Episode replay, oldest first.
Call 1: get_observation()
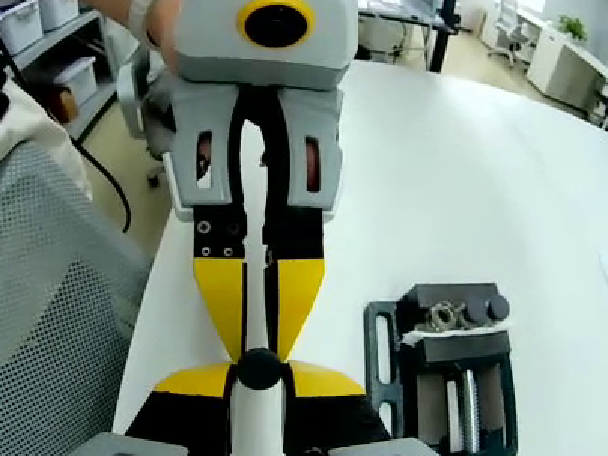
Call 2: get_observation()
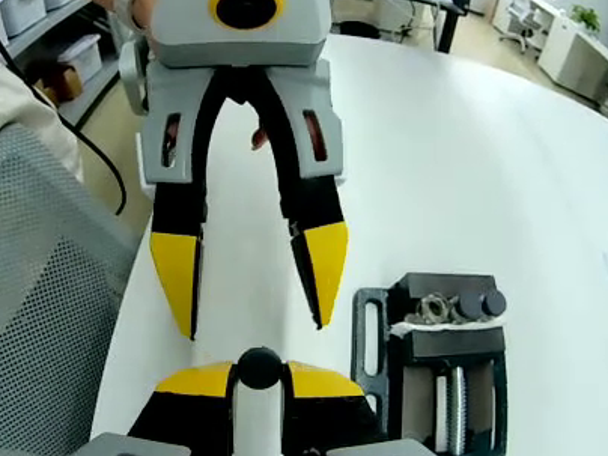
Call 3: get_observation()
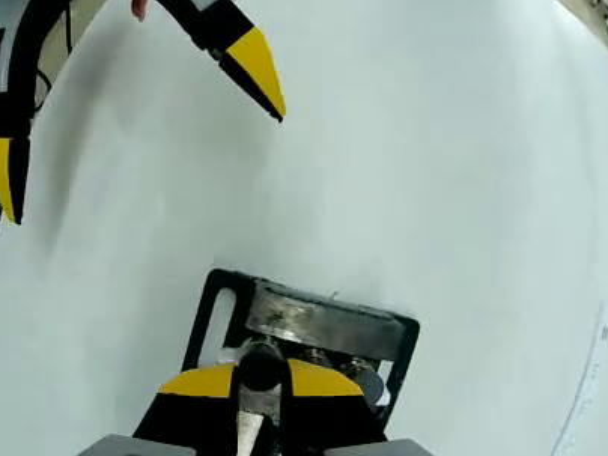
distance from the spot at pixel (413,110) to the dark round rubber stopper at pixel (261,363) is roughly 199 mm
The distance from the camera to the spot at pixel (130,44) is 199 mm.
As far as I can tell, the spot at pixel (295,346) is 146 mm from the camera.
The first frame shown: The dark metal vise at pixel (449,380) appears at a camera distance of 210 mm.
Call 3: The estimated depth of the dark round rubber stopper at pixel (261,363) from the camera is 119 mm.
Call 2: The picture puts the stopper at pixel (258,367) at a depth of 117 mm.
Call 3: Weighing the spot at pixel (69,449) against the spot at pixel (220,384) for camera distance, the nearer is the spot at pixel (220,384).
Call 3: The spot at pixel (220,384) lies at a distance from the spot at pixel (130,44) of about 254 mm.
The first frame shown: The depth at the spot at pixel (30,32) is 871 mm.
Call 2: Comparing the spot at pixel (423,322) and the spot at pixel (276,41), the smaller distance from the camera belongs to the spot at pixel (276,41).
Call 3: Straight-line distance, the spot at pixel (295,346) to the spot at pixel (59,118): 237 mm.
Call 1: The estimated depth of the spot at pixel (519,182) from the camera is 390 mm.
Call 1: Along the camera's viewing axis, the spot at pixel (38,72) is 1117 mm out.
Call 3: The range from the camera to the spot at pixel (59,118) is 184 mm.
